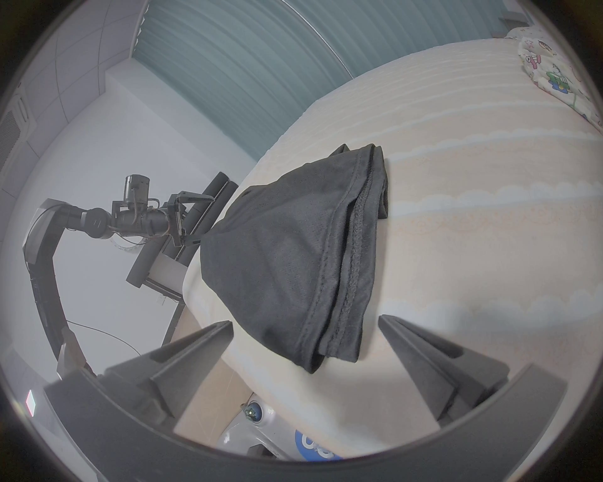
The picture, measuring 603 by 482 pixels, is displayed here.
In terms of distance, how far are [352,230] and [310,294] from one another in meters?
0.052

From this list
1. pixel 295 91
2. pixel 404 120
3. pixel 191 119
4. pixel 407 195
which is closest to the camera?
pixel 407 195

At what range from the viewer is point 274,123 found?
162.0cm

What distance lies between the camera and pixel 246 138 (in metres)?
1.890

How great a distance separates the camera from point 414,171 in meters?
0.122

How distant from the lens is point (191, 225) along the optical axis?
1593mm

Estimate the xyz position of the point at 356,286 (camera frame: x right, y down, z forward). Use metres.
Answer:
(0.033, 0.027, 0.093)

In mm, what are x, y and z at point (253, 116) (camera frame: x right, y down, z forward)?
(-563, -1467, 1585)

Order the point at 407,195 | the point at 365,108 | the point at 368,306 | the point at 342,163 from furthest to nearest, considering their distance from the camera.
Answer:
the point at 365,108 → the point at 342,163 → the point at 407,195 → the point at 368,306

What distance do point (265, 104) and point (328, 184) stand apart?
195.0cm

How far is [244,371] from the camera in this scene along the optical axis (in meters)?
0.128

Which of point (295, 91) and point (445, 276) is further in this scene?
point (295, 91)

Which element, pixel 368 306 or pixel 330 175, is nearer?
pixel 368 306

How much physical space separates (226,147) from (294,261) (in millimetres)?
2381

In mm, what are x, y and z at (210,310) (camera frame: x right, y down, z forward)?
(-145, 110, 230)

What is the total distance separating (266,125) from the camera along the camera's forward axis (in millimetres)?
1665

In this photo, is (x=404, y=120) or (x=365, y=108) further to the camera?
(x=365, y=108)

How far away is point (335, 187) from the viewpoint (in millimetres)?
144

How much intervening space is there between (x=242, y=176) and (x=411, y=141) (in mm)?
2269

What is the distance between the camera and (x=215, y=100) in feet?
4.674

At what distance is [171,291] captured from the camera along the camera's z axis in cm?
184.4

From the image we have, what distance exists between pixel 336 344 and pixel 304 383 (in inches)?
1.50

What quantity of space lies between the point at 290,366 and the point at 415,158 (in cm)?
20.8
